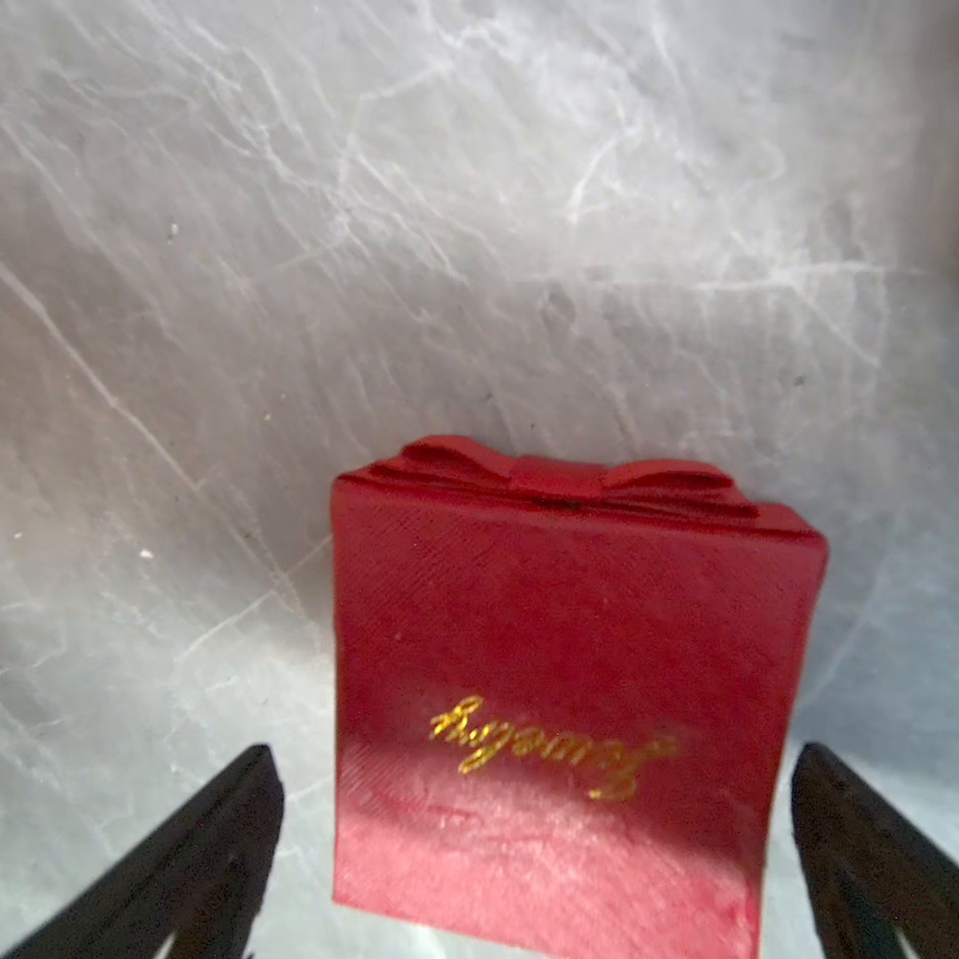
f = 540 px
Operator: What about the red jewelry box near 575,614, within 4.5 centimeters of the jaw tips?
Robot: yes
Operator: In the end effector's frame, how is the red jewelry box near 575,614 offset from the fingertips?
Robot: right 0.6 centimeters, then up 2.6 centimeters, then forward 0.9 centimeters
